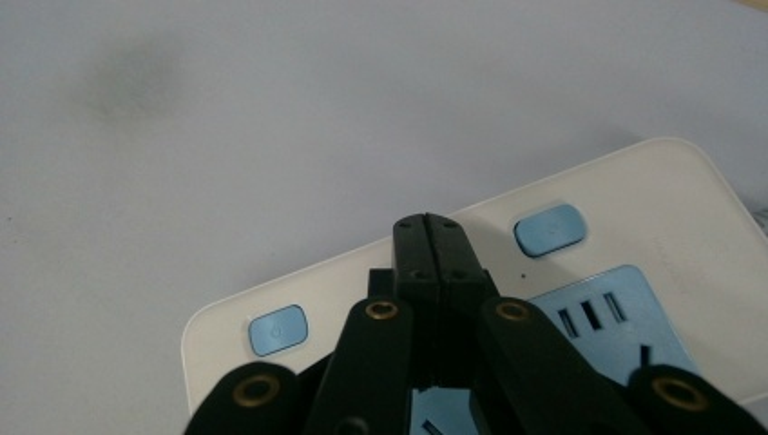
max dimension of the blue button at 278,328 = 0.7 inches
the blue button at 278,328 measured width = 0.4 inches
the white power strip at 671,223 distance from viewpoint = 4.2 inches
